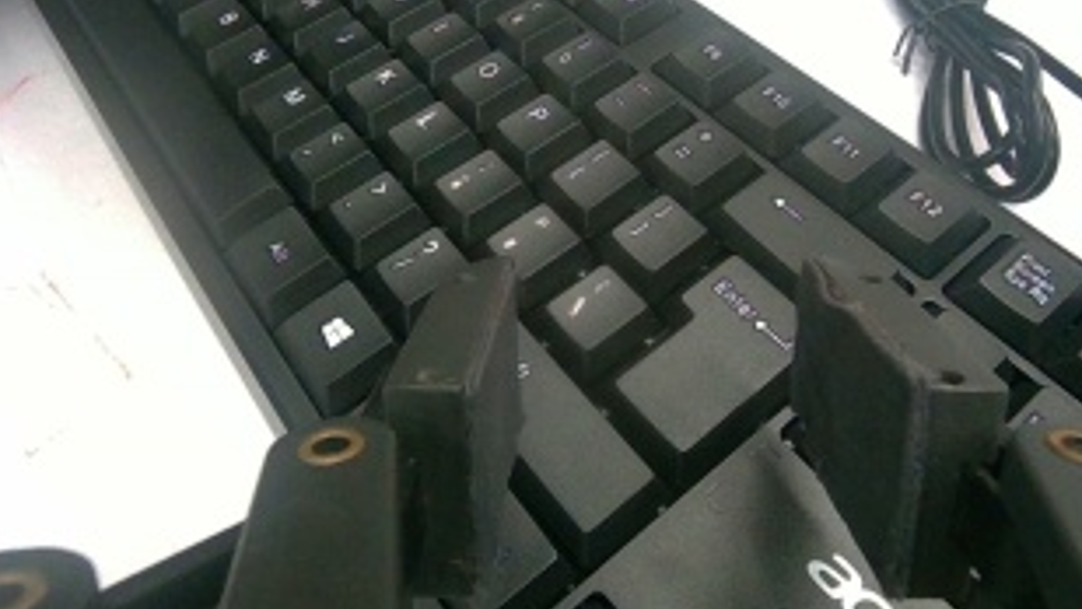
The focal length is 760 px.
### Which is the more distant of the black keyboard at (407,89) and the Enter key at (698,393)? Format: JSON
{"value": "black keyboard"}

